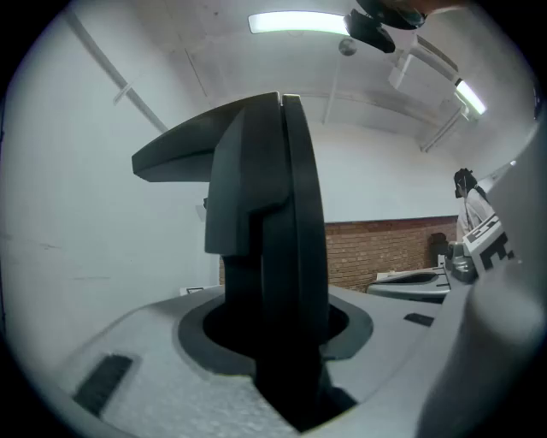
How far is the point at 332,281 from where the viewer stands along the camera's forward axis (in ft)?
4.538

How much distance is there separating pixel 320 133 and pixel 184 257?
2.515m

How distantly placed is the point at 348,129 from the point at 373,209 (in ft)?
4.702

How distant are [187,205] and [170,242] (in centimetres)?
45.6

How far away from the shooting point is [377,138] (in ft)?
5.564

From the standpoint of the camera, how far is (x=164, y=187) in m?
0.951

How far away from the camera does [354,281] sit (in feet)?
4.445

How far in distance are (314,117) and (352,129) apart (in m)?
0.693

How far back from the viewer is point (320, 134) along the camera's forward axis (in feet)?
5.839

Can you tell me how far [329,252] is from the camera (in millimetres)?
1473

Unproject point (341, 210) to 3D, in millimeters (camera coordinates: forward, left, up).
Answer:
(1484, -839, 80)

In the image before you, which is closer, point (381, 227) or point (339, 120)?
point (381, 227)

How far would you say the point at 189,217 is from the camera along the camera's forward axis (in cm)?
130.2

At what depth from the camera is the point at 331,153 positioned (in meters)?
1.686

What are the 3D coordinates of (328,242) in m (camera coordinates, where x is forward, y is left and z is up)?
(1.505, -0.680, -0.312)

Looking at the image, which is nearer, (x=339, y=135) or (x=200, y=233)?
(x=200, y=233)

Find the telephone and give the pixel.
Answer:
(266, 215)

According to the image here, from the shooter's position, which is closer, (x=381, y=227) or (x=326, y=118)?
(x=381, y=227)
